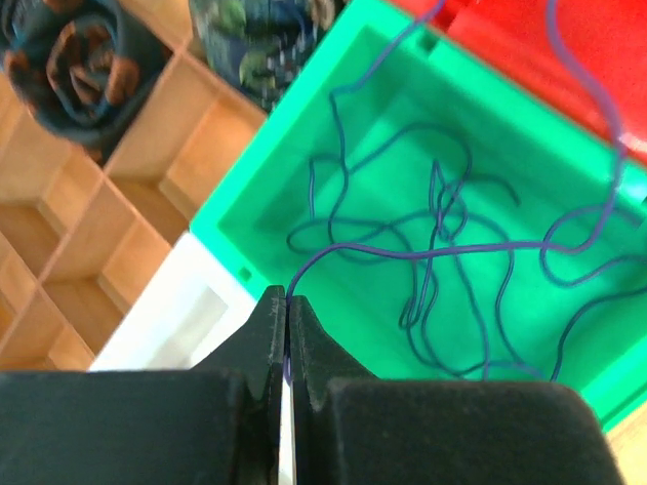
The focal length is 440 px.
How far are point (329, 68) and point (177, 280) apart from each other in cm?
11.1

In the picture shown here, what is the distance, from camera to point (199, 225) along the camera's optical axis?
189 millimetres

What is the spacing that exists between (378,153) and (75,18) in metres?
0.189

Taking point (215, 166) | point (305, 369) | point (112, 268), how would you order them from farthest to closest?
point (112, 268) > point (215, 166) > point (305, 369)

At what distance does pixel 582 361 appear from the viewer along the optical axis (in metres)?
0.187

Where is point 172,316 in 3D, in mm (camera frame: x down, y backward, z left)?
(37, -214, 75)

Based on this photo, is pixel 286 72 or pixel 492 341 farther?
pixel 492 341

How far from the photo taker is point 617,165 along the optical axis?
0.461ft

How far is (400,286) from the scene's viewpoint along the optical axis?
234 millimetres

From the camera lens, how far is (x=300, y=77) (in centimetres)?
17.6

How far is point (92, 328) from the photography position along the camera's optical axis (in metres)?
0.267

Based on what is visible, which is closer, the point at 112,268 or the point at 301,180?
the point at 301,180

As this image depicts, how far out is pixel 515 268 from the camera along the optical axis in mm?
218

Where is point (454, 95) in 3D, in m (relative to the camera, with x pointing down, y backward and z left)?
(-0.055, -0.170, -0.049)

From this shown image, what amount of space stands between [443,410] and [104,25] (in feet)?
0.910

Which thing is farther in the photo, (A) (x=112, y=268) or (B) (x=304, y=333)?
(A) (x=112, y=268)

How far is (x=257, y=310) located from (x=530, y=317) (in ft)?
0.491

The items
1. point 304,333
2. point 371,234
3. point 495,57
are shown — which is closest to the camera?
point 304,333

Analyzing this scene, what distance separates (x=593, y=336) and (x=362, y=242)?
0.112 metres

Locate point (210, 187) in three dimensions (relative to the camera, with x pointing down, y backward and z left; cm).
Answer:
(-3.5, -27.5, 7.1)

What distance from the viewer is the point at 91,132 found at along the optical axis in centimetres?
22.0

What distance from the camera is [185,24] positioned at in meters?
0.242

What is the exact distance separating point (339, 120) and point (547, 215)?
106 millimetres
